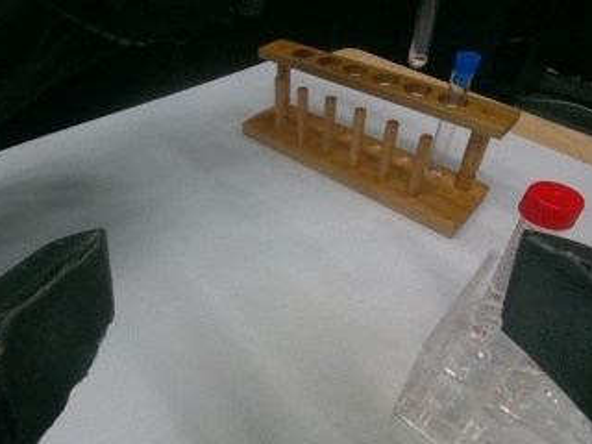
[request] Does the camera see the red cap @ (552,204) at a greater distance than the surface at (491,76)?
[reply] No
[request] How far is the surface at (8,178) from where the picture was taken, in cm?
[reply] 37.5 cm
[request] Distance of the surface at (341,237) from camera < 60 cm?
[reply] Yes
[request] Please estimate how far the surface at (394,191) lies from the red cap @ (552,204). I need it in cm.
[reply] 18.4 cm
